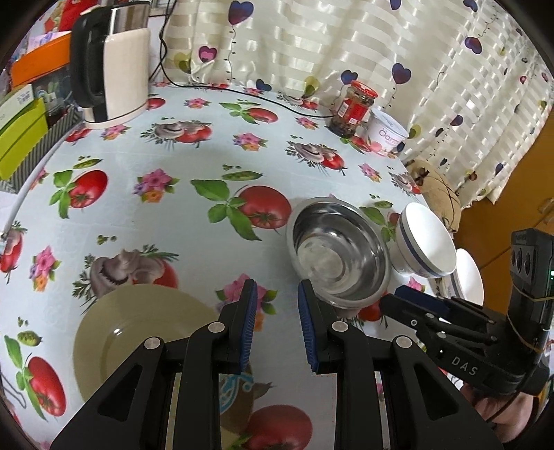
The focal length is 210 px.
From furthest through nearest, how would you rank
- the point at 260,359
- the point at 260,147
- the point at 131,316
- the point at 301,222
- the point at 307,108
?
the point at 307,108
the point at 260,147
the point at 301,222
the point at 260,359
the point at 131,316

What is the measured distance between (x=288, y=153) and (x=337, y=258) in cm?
19.3

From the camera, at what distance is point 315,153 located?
36.3 cm

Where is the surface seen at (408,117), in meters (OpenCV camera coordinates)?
(0.365, -0.318, 0.441)

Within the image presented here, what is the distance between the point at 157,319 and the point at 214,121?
0.333 metres

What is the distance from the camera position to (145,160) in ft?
0.800

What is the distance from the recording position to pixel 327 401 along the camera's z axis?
0.155 m

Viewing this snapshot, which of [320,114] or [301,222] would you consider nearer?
[301,222]

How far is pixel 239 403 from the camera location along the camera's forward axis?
0.115 meters

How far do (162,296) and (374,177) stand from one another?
41.0cm

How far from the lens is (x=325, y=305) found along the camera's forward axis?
9.1 cm

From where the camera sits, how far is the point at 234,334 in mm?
72

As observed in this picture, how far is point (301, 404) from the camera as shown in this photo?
15.0cm

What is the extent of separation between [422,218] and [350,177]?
0.147 meters

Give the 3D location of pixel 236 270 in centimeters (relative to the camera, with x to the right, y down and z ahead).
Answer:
(-3.8, 3.7, 20.5)

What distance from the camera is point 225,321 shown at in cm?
8.1

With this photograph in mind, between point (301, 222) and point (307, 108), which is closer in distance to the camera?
point (301, 222)

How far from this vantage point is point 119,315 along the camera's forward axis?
0.417ft

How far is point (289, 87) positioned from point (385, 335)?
567mm

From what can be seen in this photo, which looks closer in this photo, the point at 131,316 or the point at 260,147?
the point at 131,316

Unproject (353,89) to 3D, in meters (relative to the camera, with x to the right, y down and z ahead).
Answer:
(0.162, -0.299, 0.349)

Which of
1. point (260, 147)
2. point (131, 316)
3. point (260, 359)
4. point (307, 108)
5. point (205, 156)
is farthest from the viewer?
point (307, 108)

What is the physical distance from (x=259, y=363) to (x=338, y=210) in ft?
0.608
